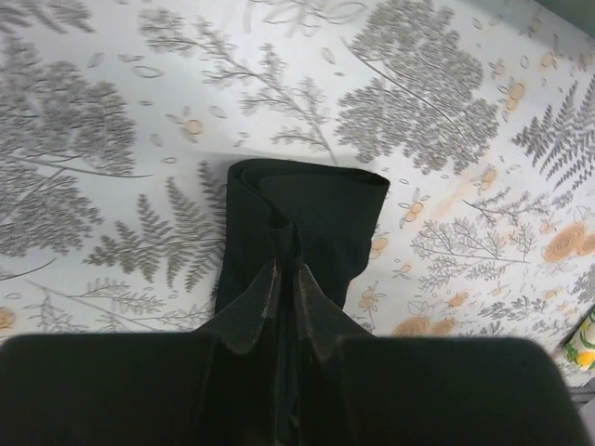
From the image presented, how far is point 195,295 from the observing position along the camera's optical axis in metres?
0.243

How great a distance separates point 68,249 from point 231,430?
0.585ft

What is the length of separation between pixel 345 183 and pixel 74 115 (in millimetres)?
143

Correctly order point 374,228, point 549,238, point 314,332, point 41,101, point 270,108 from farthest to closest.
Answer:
1. point 549,238
2. point 374,228
3. point 270,108
4. point 41,101
5. point 314,332

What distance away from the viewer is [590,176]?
302 millimetres

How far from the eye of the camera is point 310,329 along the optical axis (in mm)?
80

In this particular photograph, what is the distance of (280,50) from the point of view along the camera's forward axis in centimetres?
17.5

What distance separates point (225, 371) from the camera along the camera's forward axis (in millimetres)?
44

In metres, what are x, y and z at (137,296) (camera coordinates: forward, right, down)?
(0.229, -0.097, 0.044)

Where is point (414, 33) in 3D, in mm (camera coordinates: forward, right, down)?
(190, 65, -101)

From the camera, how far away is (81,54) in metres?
0.152

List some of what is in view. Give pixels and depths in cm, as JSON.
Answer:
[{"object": "fabric", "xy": [307, 223], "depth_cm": 21.4}]

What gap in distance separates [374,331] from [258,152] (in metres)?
0.209

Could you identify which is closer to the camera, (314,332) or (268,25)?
(314,332)

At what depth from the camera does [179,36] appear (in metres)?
0.159

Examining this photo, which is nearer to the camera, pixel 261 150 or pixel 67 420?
pixel 67 420

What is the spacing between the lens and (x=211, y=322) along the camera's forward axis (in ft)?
0.282

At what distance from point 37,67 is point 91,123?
0.028 m
